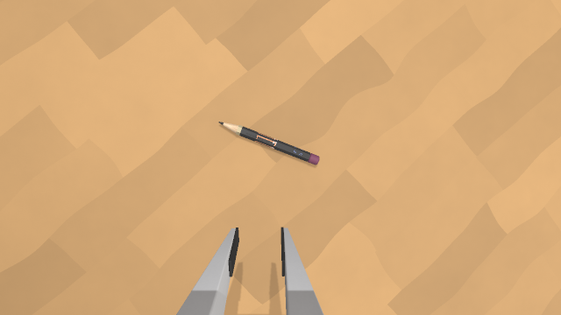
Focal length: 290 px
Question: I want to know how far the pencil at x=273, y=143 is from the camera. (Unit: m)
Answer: ~0.261 m.

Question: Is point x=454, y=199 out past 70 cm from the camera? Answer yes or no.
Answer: No.

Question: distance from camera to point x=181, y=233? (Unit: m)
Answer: ~0.259 m.

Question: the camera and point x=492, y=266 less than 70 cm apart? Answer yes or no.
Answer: Yes.

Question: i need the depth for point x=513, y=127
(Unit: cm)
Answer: ~30.1 cm.

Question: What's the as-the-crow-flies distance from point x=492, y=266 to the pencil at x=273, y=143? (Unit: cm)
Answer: ~26.2 cm.

